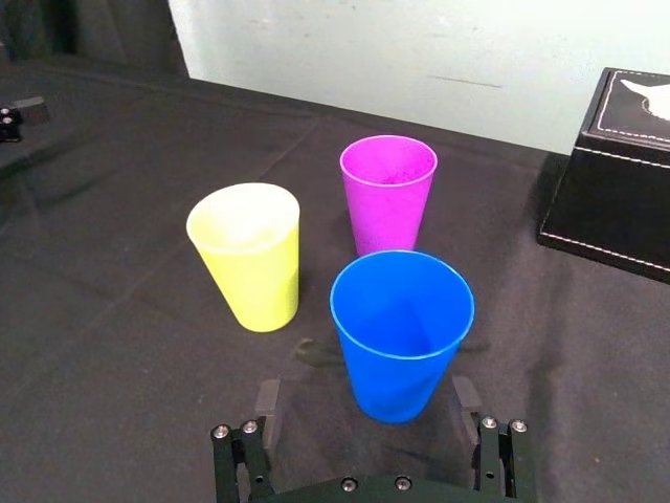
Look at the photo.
Q: Is the spot at pixel column 127, row 332 farther from the camera than the spot at pixel column 261, row 292, or is it the other way around?
A: spot at pixel column 127, row 332
Q: What depth would a depth sensor at the camera report for the spot at pixel column 436, row 21, in millimeters? Leave out the unit.
A: 638
Q: depth of the spot at pixel column 331, row 125
[millimeters] Leave out the unit.
A: 482
